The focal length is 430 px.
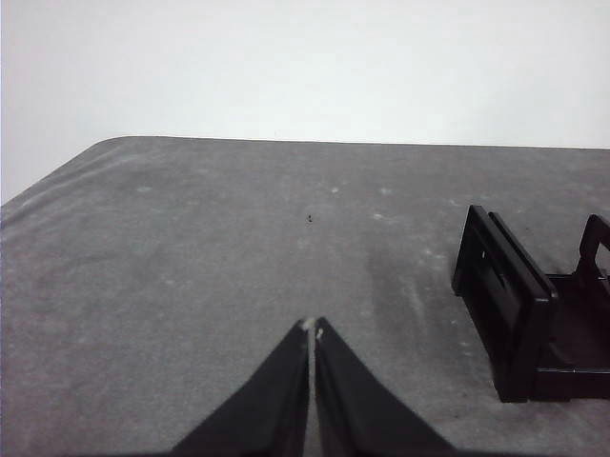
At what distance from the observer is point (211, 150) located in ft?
2.243

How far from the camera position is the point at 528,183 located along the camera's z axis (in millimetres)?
578

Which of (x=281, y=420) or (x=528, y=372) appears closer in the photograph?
(x=281, y=420)

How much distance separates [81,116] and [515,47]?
69.9 cm

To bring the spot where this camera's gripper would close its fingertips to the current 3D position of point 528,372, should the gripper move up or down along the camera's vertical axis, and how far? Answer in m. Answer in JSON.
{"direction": "down", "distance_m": 0.055}

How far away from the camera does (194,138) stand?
73.9cm

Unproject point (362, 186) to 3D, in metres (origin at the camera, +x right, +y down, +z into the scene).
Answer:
(0.066, -0.056, 0.563)

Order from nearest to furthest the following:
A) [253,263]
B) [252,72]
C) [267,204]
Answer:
1. [253,263]
2. [267,204]
3. [252,72]

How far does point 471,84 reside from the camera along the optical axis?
2.234 ft

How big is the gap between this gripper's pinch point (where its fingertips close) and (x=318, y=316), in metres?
0.214

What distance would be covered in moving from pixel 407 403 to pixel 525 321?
0.278 feet

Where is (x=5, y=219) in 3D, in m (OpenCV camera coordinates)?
(-0.331, -0.010, 0.469)

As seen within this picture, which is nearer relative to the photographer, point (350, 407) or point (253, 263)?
point (350, 407)

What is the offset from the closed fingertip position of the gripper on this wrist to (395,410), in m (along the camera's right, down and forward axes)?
(0.014, 0.003, -0.046)

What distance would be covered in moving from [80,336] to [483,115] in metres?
0.646

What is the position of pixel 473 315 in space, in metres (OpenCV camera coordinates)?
(0.123, 0.066, 0.332)

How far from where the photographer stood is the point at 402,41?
0.655 meters

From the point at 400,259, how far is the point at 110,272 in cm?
26.2

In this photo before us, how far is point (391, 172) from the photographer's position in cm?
60.8

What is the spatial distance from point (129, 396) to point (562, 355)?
26.5 cm

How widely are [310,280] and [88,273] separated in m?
0.194

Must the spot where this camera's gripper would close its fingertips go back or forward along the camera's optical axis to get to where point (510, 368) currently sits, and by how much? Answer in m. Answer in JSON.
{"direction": "forward", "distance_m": 0.135}

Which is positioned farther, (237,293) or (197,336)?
(237,293)

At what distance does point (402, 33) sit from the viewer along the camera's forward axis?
650 millimetres

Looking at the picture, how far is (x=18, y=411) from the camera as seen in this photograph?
0.254m

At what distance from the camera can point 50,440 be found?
23.8 centimetres

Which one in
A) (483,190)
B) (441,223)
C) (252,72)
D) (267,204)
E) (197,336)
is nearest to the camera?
(197,336)
